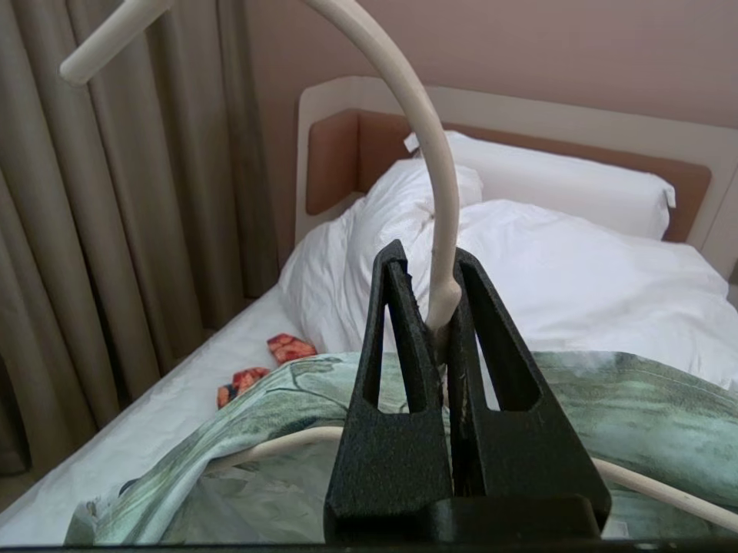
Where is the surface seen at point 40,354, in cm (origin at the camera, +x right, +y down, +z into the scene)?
(-98.6, 23.5, 151.6)

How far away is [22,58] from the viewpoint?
52.54 inches

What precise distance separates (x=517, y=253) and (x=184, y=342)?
147.8cm

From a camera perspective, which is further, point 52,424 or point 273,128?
point 273,128

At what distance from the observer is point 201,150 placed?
190.5cm

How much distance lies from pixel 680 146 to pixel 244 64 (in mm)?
1568

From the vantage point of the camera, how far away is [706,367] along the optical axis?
0.93 metres

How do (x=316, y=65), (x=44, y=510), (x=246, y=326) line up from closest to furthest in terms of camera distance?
(x=44, y=510)
(x=246, y=326)
(x=316, y=65)

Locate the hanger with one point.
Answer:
(428, 153)

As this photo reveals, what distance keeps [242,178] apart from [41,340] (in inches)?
37.34

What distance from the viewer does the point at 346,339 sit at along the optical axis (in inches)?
43.68

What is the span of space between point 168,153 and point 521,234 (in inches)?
55.42

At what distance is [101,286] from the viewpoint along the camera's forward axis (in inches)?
65.68

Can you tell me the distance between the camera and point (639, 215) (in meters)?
1.29

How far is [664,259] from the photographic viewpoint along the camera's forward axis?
104.3 centimetres

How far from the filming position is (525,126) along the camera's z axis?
155.5 cm

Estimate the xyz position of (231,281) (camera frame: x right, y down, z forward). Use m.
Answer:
(-0.590, 0.021, 2.147)

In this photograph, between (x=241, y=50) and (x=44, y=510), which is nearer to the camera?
(x=44, y=510)
